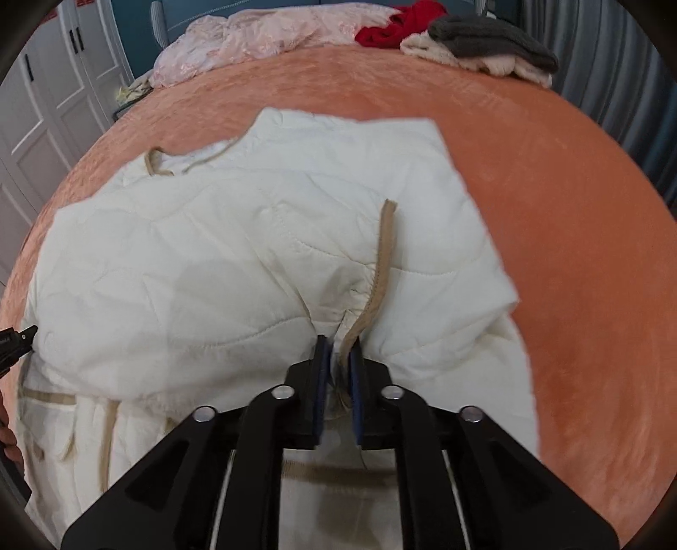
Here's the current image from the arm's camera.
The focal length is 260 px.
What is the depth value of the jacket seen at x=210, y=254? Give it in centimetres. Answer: around 13.8 cm
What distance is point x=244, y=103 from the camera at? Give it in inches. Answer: around 14.6 in
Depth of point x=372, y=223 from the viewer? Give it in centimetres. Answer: around 13.9 cm
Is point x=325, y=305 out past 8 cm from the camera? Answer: yes
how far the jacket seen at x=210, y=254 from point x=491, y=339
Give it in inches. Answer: around 6.2 in
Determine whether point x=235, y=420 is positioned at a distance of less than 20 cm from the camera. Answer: yes
